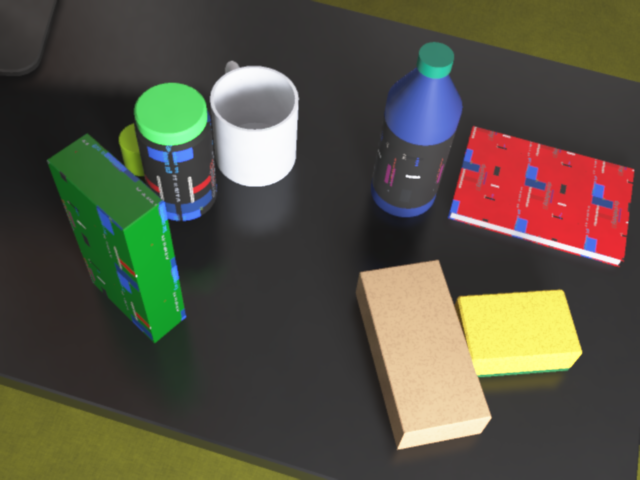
Judging from the image, how far is the bottle @ 416,134 from pixel 406,413? In centimetres, please. No need to be exact. Number only. 24
Of the box @ 121,235 and the bottle @ 416,134, which one is farther from the camera? bottle
How far does the mug @ 254,110 lie from the point of view of this shot? In centimetres, please. No need to be exact. Number only. 86
Which sits closer to the camera, the book @ 544,196 or pixel 600,11, in this frame? book @ 544,196
Distance between the box @ 121,235 and the mug @ 254,110 please
In centimetres, please. No need to be exact. Number only. 32
Depth estimate for pixel 106,398, please. In centimetres, please. No need to be exact. Number only. 70
Which is farther out, pixel 35,32 or pixel 497,345? pixel 35,32
